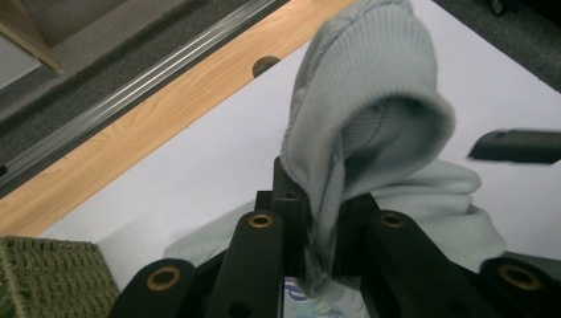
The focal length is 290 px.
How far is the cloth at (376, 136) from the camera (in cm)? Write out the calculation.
Real span: about 4.7 cm
Edges: (285, 166), (451, 112)
Span in pixels = sqrt((451 - 285)^2 + (166 - 112)^2) = 175 px
Distance = focal length * real span / span in pixels = 290 * 4.7 / 175 = 7.8 cm
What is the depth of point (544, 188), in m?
0.321
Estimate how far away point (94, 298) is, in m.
0.294
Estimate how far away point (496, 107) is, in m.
0.360
